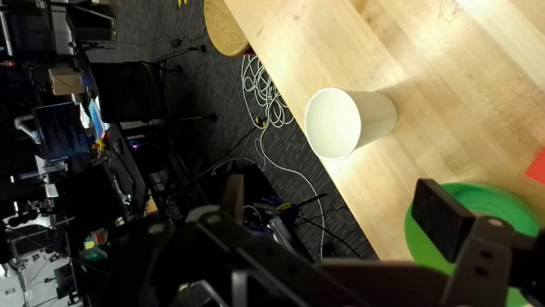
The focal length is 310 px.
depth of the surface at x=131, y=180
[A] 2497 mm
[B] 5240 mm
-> A
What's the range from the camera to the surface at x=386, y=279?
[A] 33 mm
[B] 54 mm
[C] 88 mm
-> C
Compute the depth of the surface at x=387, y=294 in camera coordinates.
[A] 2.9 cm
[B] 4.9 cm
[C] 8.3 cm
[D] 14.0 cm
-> C
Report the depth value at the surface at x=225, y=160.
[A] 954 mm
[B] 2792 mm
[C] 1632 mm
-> B
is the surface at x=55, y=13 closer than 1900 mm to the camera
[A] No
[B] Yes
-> A
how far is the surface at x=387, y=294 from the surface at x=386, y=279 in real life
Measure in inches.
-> 0.2 in.
